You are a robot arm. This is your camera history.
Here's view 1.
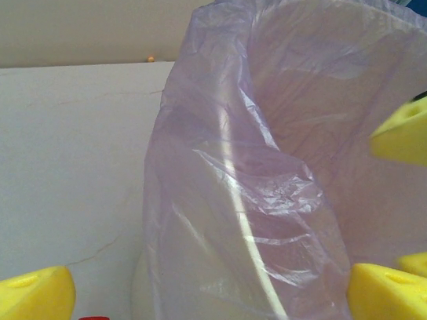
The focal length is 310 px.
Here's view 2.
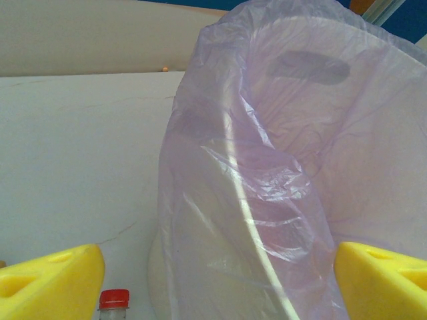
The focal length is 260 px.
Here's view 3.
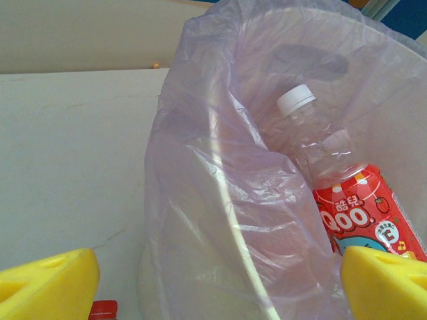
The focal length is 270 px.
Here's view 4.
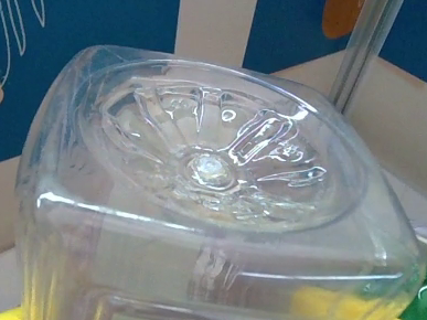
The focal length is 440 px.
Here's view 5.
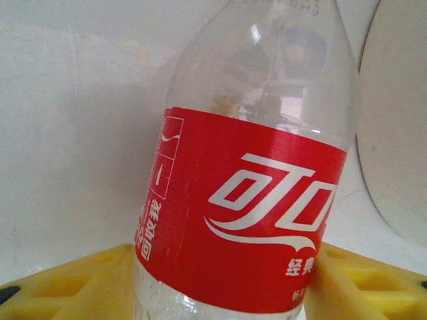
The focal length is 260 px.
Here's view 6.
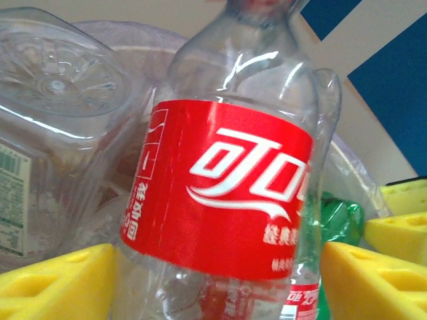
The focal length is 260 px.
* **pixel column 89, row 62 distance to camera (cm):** 14.1
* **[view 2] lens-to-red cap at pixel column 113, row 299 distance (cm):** 27.5
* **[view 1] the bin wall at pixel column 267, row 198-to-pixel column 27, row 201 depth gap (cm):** 25.1
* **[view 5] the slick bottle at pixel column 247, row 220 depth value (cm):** 6.4
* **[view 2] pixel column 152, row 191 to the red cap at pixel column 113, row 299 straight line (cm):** 15.4
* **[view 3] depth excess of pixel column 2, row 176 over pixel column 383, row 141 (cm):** 7.5
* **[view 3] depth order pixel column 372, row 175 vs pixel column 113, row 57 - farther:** pixel column 113, row 57
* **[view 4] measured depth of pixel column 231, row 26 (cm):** 56.2
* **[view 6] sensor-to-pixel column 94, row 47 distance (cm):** 13.8
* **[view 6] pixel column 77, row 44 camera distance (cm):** 13.3
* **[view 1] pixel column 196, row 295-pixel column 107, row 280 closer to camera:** pixel column 196, row 295
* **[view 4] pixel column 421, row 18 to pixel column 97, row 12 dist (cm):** 52.3
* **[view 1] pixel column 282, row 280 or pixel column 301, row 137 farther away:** pixel column 301, row 137
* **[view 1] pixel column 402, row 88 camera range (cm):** 23.6
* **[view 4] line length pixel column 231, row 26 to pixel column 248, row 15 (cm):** 2.8
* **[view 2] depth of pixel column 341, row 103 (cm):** 24.9
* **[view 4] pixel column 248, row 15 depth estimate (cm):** 56.8
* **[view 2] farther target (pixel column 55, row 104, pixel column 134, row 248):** pixel column 55, row 104
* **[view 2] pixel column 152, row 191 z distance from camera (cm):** 39.1
